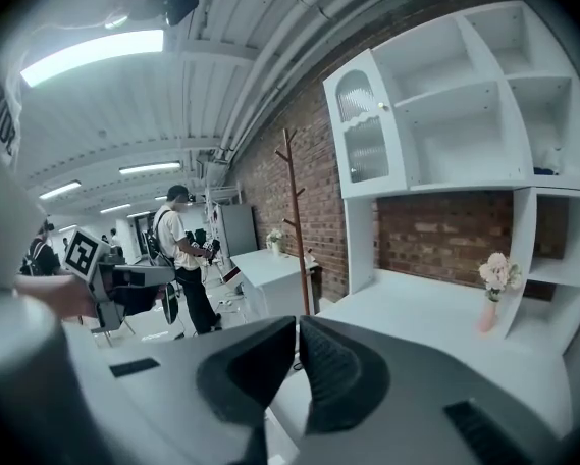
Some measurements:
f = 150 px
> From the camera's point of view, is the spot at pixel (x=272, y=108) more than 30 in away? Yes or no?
yes
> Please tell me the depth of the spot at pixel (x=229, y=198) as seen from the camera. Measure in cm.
357.8 cm
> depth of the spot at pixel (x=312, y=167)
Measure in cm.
126.8 cm
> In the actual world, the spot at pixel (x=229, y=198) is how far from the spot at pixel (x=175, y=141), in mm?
1694 mm
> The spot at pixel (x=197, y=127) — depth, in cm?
212.0 cm
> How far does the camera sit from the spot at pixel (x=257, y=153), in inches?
85.0 in
